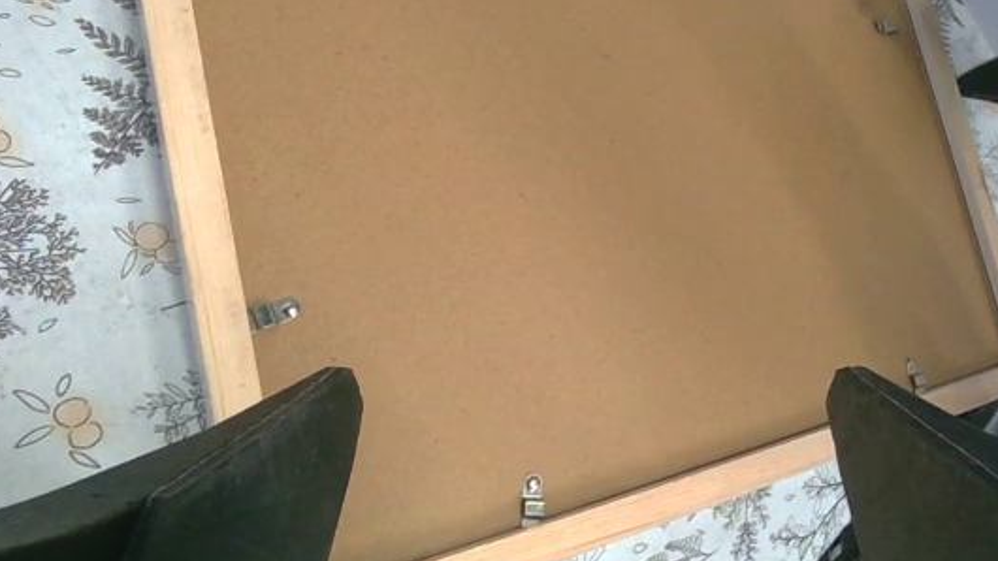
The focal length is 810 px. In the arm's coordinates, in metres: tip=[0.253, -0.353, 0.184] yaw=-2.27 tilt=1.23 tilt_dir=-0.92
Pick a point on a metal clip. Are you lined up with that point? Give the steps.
Metal clip: at (531, 480)
Spot straight below the gripper: (356, 447)
Gap right in the image ≈ 0.069 m
Gap up in the image ≈ -0.010 m
Image right, in the arm's axes = (cos(yaw), sin(yaw)) = (cos(-2.27), sin(-2.27)) = (-0.644, -0.765)
Image up, in the arm's axes = (-sin(yaw), cos(yaw)) = (0.765, -0.644)
Move = gap right × image right + gap up × image up = 0.069 × (-0.644, -0.765) + (-0.010) × (0.765, -0.644) = (-0.052, -0.046) m
Goal = tip + move = (0.253, -0.353) + (-0.052, -0.046) = (0.201, -0.399) m
Distance to move = √((-0.052)² + (-0.046)²) = 0.069 m
Lined up (within 0.02 m)? 0.069 ≥ 0.02, so no
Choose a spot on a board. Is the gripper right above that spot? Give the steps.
Board: at (580, 151)
Spot straight below the gripper: (356, 447)
Gap right in the image ≈ 0.085 m
Gap up in the image ≈ 0.133 m
Image right, in the arm's axes = (cos(yaw), sin(yaw)) = (cos(-2.27), sin(-2.27)) = (-0.644, -0.765)
Image up, in the arm's axes = (-sin(yaw), cos(yaw)) = (0.765, -0.644)
Move = gap right × image right + gap up × image up = 0.085 × (-0.644, -0.765) + 0.133 × (0.765, -0.644) = (0.047, -0.151) m
Goal = tip + move = (0.253, -0.353) + (0.047, -0.151) = (0.300, -0.504) m
Distance to move = √(0.047² + (-0.151)²) = 0.158 m
Lined up (within 0.02 m)? 0.158 ≥ 0.02, so no
